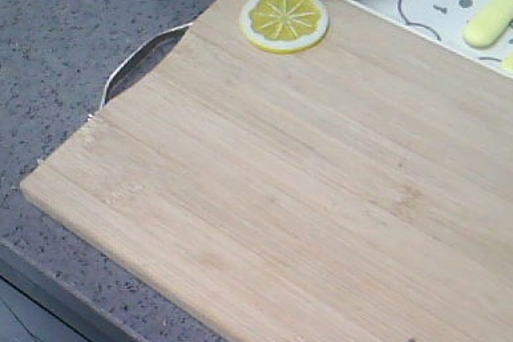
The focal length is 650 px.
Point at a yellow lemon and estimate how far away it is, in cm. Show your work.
Position in the image: (283, 20)
Endpoints: (239, 21), (327, 21)
Size in pixels = 327 - 239 = 88 px
True size ≈ 5.8 cm
Depth = focal length × true size / size in pixels = 650 × 5.8 / 88 = 42.8 cm
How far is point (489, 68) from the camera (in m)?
0.414
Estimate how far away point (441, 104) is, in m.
0.402
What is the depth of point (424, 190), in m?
0.371
